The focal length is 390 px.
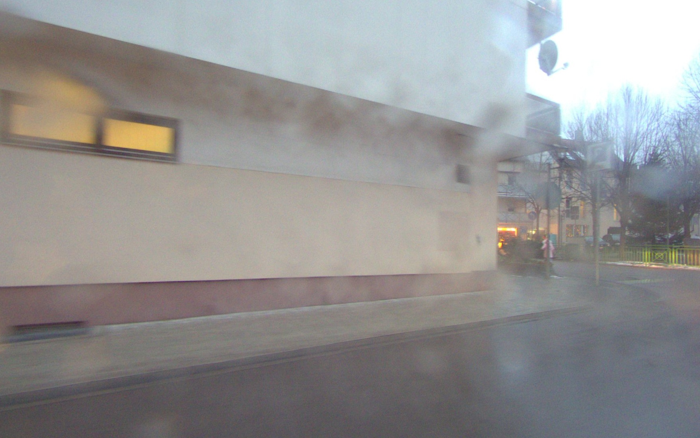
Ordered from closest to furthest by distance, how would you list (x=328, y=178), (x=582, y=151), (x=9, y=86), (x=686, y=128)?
(x=9, y=86) → (x=328, y=178) → (x=582, y=151) → (x=686, y=128)

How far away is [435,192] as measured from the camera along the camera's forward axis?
916cm

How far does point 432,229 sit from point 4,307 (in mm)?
7505

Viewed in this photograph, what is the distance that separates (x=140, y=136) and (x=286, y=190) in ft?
7.98

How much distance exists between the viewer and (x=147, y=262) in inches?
244

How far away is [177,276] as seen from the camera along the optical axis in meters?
6.41

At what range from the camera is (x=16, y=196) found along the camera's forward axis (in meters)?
5.53

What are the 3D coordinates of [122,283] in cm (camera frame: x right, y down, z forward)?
(-342, 94, 609)

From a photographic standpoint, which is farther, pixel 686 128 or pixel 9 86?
pixel 686 128

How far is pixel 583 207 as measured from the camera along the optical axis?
43.3m

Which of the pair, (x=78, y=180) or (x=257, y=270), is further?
(x=257, y=270)

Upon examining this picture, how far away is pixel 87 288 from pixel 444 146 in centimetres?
745

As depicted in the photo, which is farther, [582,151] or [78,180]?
[582,151]

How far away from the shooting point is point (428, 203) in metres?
9.02

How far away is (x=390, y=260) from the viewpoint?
846 centimetres

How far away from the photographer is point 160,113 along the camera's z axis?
642cm

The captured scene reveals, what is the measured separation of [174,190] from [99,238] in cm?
122

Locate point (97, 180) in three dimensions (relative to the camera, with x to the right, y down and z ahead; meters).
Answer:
(-3.69, -0.54, 5.97)

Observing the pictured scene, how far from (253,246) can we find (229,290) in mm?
820

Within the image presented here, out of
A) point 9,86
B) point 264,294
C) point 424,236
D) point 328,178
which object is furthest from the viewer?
point 424,236

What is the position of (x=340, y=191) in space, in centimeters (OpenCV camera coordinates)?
(-17, -53, 793)

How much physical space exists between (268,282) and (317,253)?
1.07 metres

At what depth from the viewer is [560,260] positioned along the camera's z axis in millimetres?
19380
